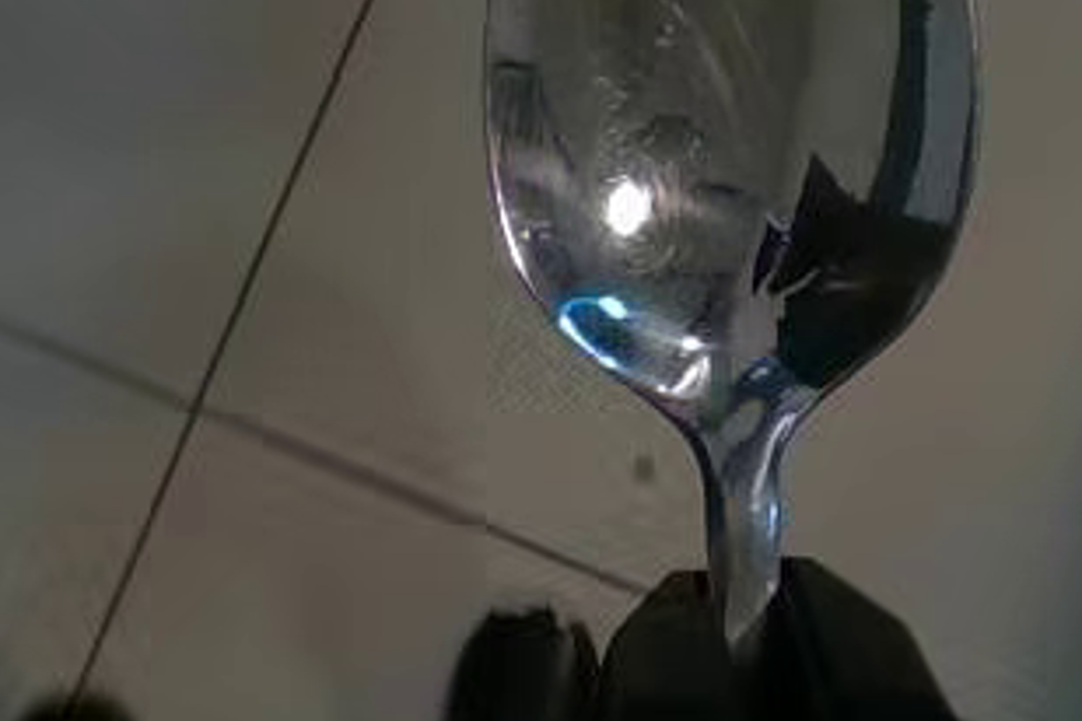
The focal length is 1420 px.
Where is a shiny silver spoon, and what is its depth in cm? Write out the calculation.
Pixel: (730, 50)
Opposite edges: (488, 127), (975, 127)
Span in pixels = 975 − 488 = 487 px
Physical span ≈ 4.0 cm
Depth = focal length × physical span / span in pixels = 1420 × 4.0 / 487 = 11.7 cm
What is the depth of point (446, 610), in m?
0.655
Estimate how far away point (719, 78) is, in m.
0.113
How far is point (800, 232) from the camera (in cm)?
11.3
